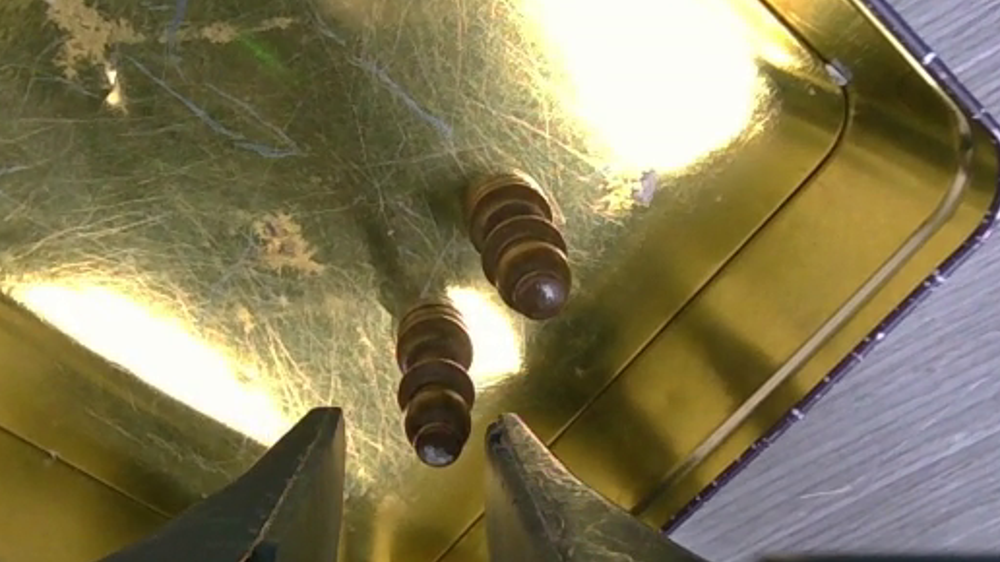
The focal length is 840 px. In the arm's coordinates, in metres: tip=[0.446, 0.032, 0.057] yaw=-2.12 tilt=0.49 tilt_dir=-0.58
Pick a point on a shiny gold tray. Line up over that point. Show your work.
Shiny gold tray: at (68, 109)
Where the gripper would land: (409, 429)
Error right in the image ≈ -0.065 m
Error up in the image ≈ 0.051 m
Image right, in the arm's axes = (cos(yaw), sin(yaw)) = (cos(-2.12), sin(-2.12)) = (-0.522, -0.853)
Image up, in the arm's axes = (-sin(yaw), cos(yaw)) = (0.853, -0.522)
Move = error right * image right + error up * image up = -0.065 * (-0.522, -0.853) + 0.051 * (0.853, -0.522) = (0.077, 0.029) m
New position = tip + move = (0.446, 0.032) + (0.077, 0.029) = (0.523, 0.061) m
Distance to move = sqrt(0.077^2 + 0.029^2) = 0.082 m
Lined up already (within 0.02 m)? 0.082 >= 0.02, so no
